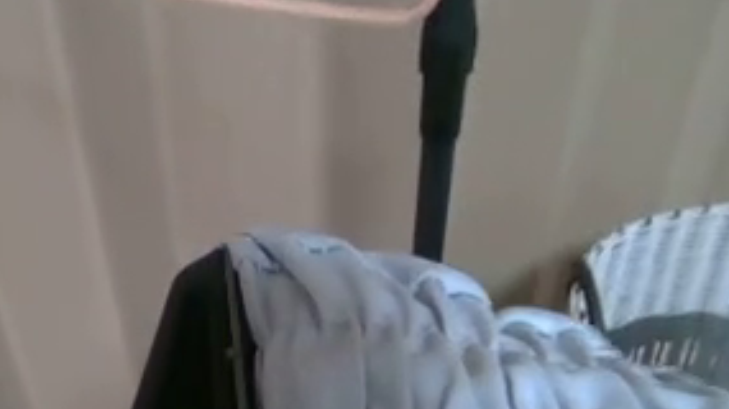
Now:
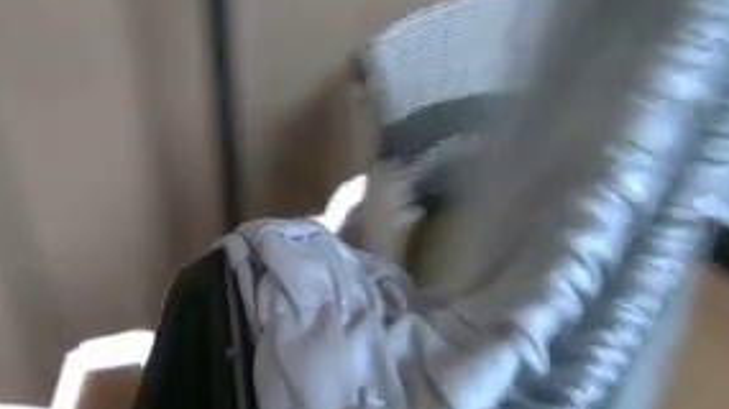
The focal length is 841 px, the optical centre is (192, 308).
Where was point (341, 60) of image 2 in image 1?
[552, 256]
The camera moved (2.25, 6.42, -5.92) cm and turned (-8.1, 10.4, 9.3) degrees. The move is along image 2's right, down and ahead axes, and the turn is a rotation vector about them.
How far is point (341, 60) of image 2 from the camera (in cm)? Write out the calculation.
Same point in image 1: (552, 256)
Lens distortion: small
Corrected for the turn = (552, 256) rotated by (8.1, -10.4, -9.3) degrees = (367, 97)
Disparity in y = 97 − 60 = 37 px
Pixels from centre = 97 − 308 = -211 px
Depth = (focal length × move down − pixels from centre × move ahead) ÷ disparity = (841 × 6.42 − (-211) × (-5.92)) ÷ 37 = (5399.22 − 1249.12) ÷ 37 = 4150.1 ÷ 37 = 112.2 cm
